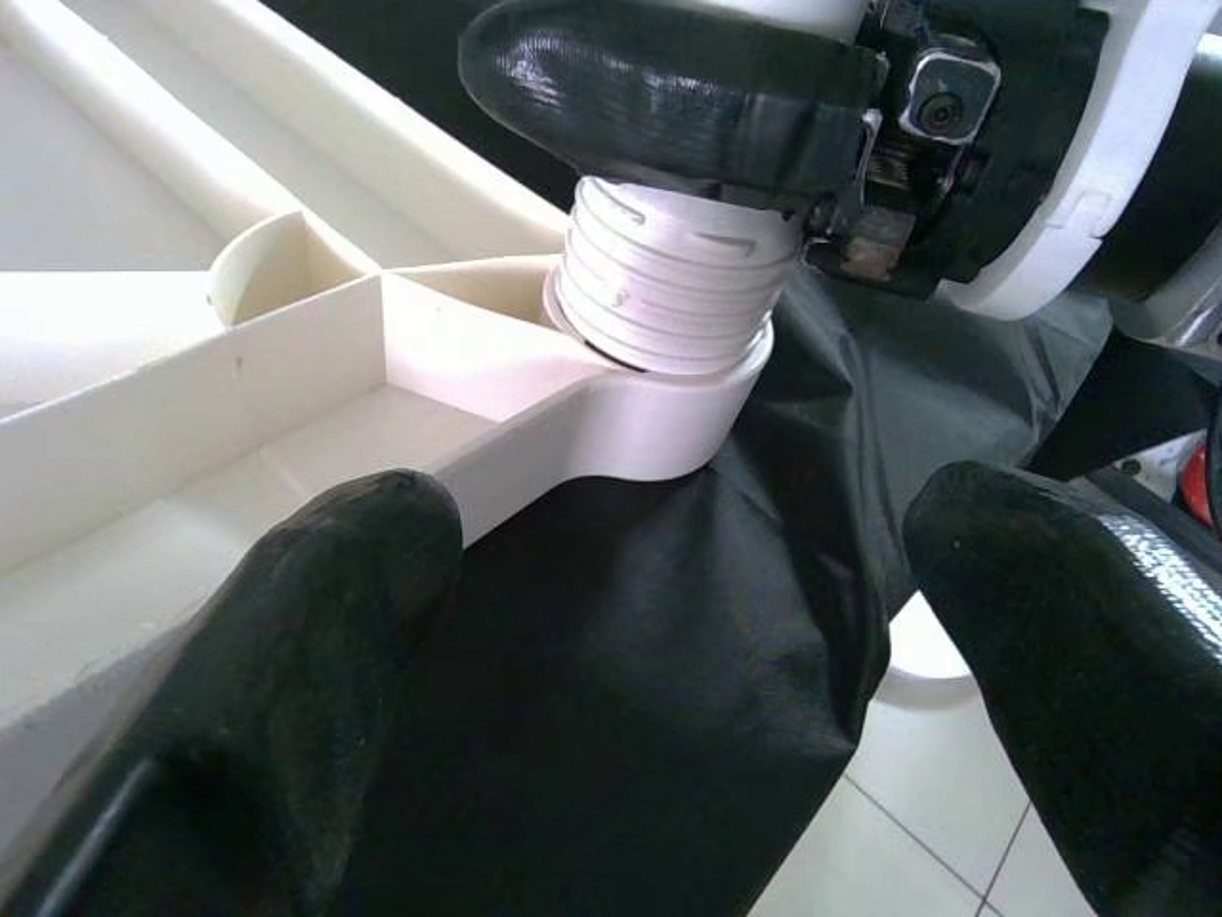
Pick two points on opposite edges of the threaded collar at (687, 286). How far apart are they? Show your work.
Actual size ≈ 4.8 cm
Opposite edges: (560, 261), (773, 304)
Apparent size = sqrt((773 - 560)^2 + (304 - 261)^2) = 217 px
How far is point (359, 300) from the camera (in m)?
0.17
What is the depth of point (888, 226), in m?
0.12
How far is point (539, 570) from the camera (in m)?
0.19
